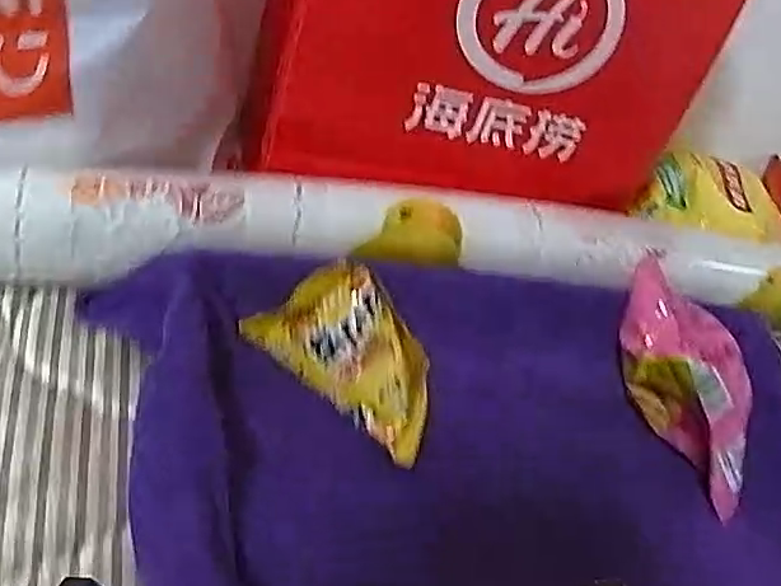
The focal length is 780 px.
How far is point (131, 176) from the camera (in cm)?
32.5
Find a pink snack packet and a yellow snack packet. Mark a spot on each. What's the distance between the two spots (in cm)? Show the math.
Pink snack packet: at (695, 390), depth: about 32.9 cm
Yellow snack packet: at (351, 359), depth: about 32.1 cm
Gap across the image: about 15.6 cm
Depth gap = 32.9 - 32.1 = 0.8 cm
Straight-line distance = sqrt(gap across the image^2 + depth gap^2) = sqrt(15.6^2 + 0.8^2) = 15.6 cm
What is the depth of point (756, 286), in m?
0.427
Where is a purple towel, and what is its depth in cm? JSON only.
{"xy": [459, 524], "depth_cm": 32.4}
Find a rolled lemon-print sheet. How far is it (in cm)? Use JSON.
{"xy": [230, 225], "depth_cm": 33.6}
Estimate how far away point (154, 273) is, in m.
0.329
